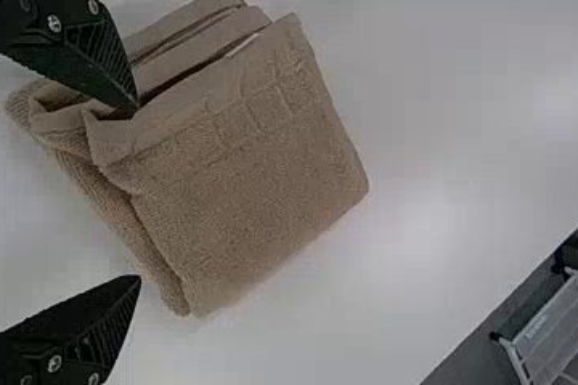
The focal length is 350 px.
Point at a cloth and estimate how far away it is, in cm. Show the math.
Location: (219, 178)
Opposite edges: (130, 36), (298, 247)
Size in the image = sqrt((298 - 130)**2 + (247 - 36)**2) = 270 px
True size ~ 19.4 cm
Depth = focal length * true size / size in the image = 350 * 19.4 / 270 = 25.1 cm
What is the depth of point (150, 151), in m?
0.23
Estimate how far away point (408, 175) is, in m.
0.36
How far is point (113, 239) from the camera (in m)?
0.26
